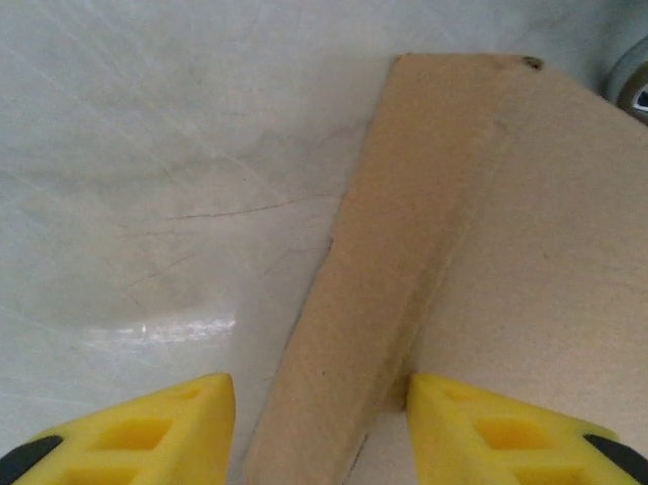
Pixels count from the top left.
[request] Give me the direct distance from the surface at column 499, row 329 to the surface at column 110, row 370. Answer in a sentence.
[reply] The segment joining the surface at column 499, row 329 and the surface at column 110, row 370 has a length of 0.100 metres.
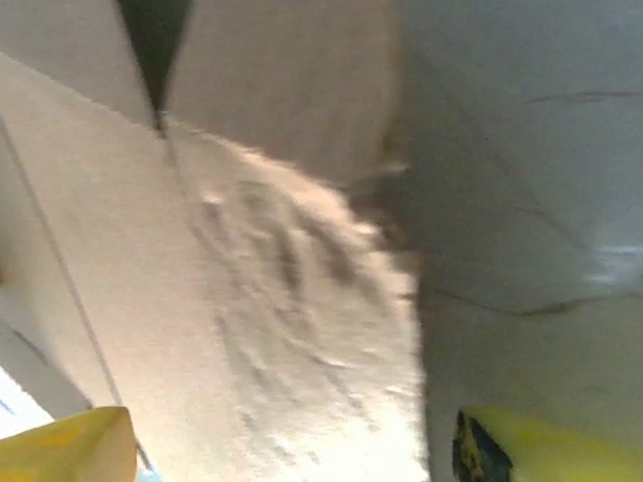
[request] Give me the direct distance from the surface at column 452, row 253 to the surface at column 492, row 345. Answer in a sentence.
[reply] The segment joining the surface at column 452, row 253 and the surface at column 492, row 345 has a length of 0.017 metres.
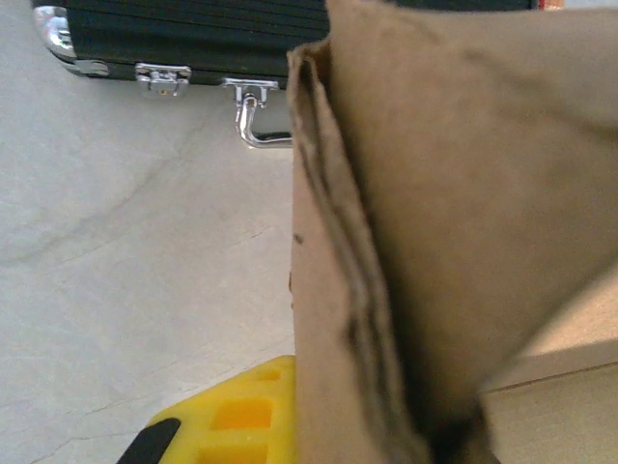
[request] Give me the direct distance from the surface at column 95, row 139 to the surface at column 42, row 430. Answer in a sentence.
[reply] The segment joining the surface at column 95, row 139 and the surface at column 42, row 430 has a length of 0.180 metres.
